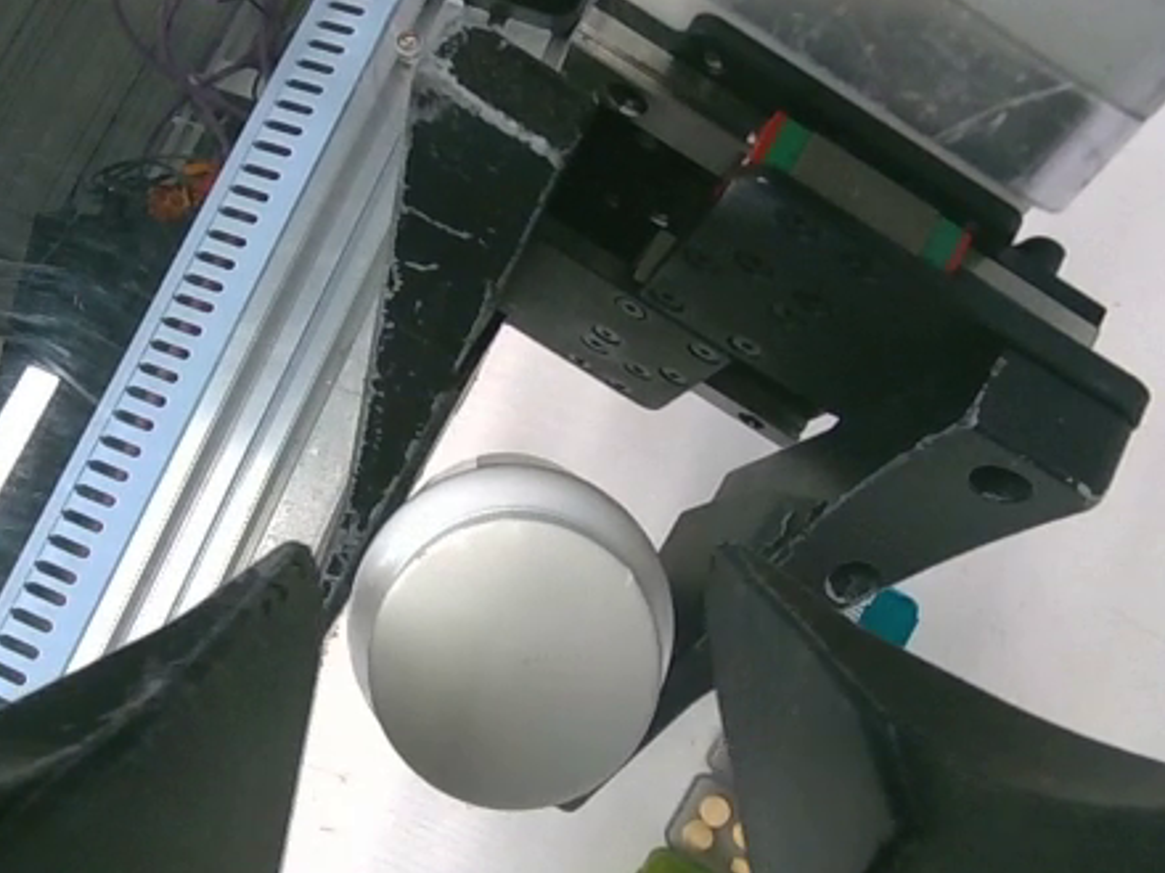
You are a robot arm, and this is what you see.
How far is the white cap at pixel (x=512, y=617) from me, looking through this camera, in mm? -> 134
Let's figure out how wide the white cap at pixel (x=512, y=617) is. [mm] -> 45
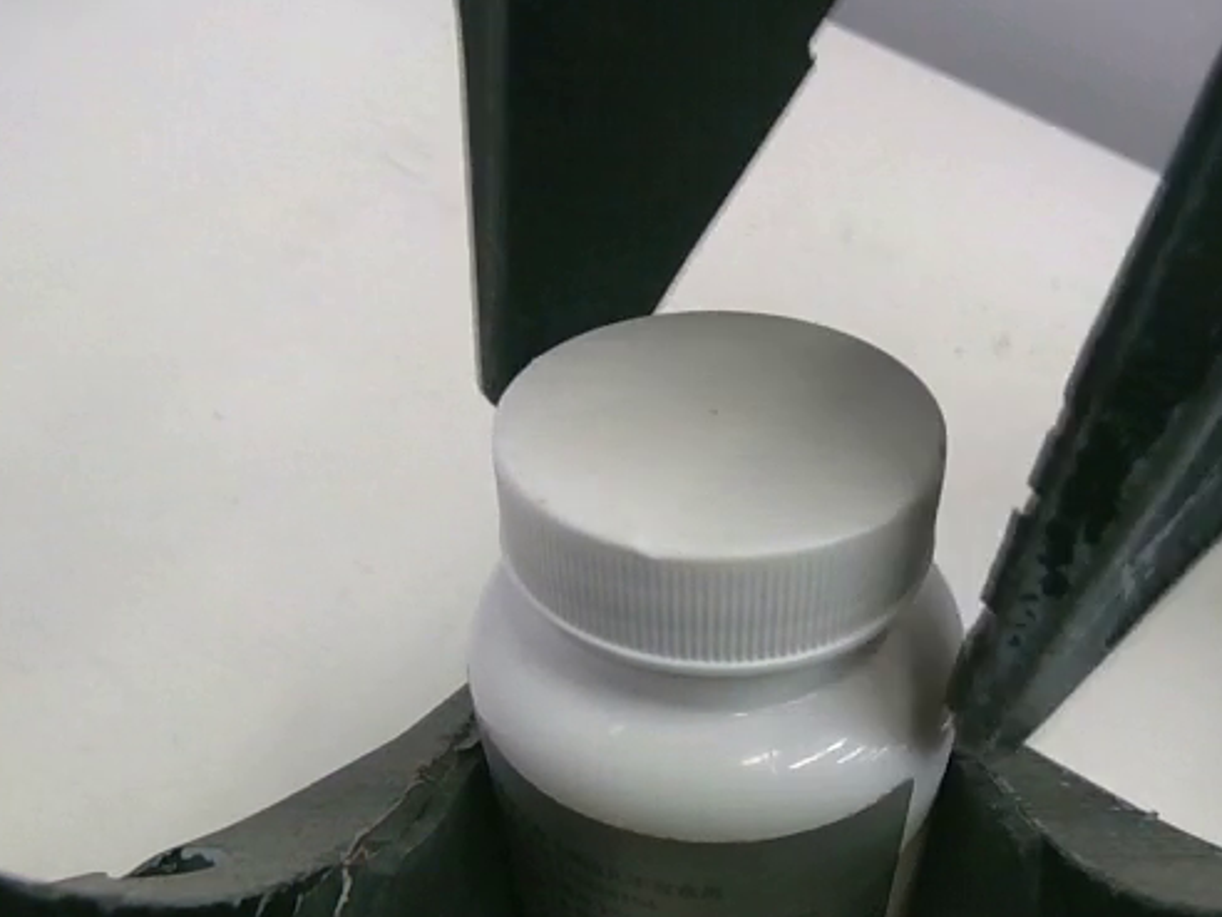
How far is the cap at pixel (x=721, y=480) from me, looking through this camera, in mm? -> 76
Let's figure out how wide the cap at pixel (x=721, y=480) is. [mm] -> 36
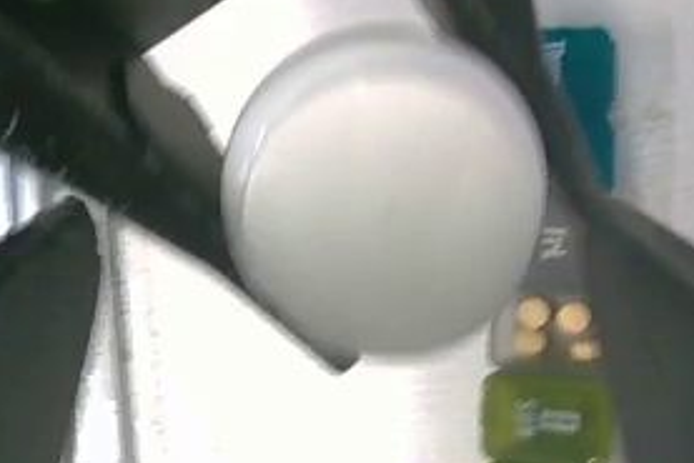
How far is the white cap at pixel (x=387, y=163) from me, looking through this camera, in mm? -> 127
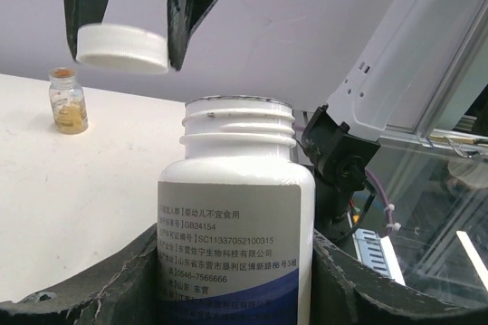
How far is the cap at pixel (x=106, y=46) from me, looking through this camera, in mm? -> 139
